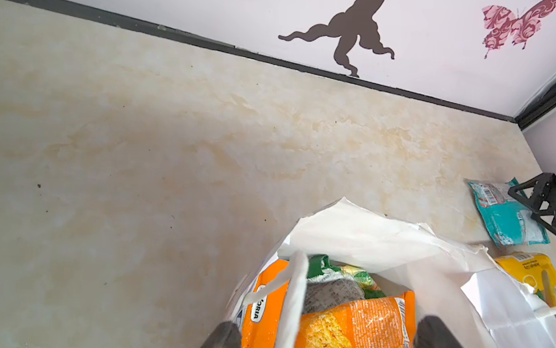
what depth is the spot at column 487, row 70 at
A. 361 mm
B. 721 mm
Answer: B
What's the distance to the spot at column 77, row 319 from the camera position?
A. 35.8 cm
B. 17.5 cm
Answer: A
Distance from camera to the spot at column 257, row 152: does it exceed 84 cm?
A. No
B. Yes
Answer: A
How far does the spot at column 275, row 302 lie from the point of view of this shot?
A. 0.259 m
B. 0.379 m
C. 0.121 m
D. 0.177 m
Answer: A
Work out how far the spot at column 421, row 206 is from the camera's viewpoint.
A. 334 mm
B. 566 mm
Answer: B
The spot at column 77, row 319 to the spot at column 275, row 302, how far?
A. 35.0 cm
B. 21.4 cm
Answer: B
